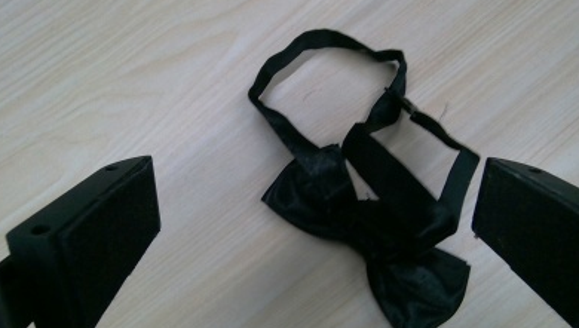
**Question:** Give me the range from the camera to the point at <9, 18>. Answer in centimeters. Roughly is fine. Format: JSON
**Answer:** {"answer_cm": 21}

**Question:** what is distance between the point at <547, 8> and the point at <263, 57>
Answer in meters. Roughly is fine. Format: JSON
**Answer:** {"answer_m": 0.16}

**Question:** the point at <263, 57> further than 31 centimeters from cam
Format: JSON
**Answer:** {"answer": false}

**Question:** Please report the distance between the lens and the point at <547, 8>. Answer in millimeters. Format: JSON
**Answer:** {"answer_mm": 181}

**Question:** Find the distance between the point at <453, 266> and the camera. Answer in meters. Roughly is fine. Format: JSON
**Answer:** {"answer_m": 0.15}

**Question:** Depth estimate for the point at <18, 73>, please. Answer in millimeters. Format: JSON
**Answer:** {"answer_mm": 197}

